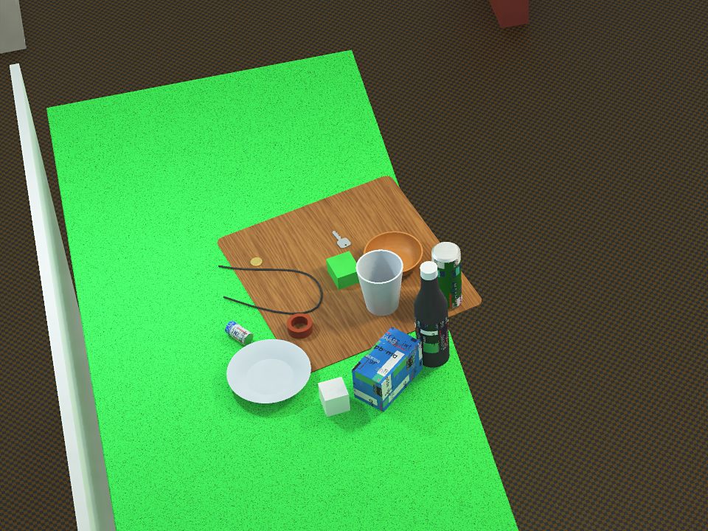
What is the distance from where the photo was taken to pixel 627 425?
4430 mm

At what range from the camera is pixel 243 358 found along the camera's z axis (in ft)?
11.590

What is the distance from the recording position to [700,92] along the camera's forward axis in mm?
5211

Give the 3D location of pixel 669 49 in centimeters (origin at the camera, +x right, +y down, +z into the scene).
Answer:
(87.2, -59.8, 534.5)

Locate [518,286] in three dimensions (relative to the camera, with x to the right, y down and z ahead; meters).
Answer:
(0.404, 0.052, 4.755)

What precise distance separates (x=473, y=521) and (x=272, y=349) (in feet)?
1.739

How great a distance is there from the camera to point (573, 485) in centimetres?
432.0

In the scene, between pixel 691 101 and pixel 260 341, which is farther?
pixel 691 101

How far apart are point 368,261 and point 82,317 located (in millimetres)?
554

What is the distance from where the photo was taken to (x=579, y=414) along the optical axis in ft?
14.634

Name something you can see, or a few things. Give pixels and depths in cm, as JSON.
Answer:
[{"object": "key", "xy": [341, 242], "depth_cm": 374.0}, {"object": "can", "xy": [448, 271], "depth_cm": 352.5}]

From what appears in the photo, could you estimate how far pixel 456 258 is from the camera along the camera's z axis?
3.511 m

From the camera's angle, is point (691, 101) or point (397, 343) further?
point (691, 101)

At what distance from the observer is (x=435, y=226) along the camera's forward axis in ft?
16.142

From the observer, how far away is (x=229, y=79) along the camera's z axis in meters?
4.110

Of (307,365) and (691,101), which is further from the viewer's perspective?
(691,101)

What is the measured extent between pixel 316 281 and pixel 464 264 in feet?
3.941

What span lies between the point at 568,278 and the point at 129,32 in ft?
5.168
